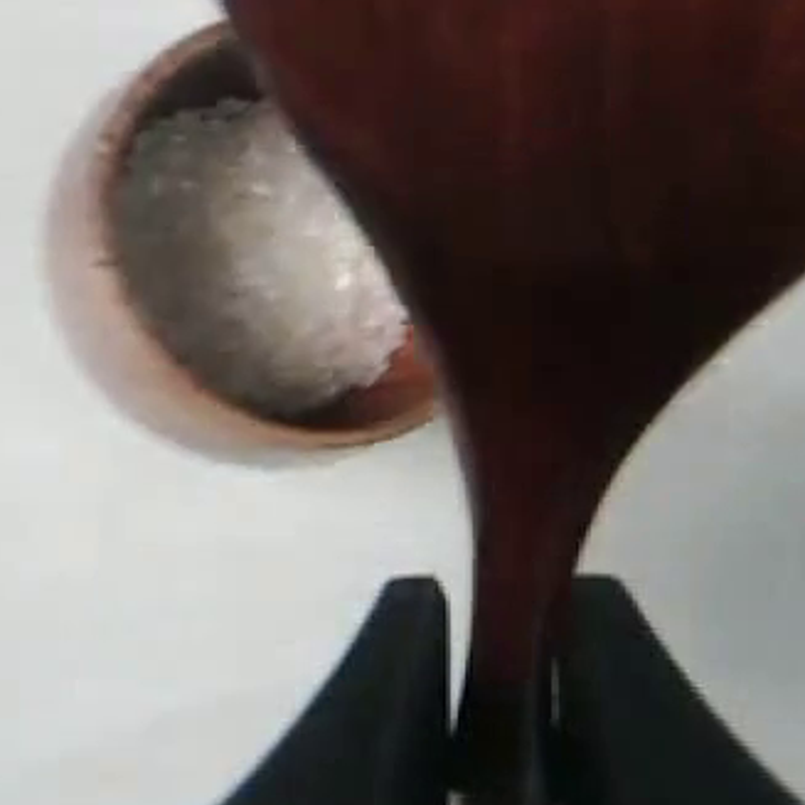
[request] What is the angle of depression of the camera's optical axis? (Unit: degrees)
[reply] 72°
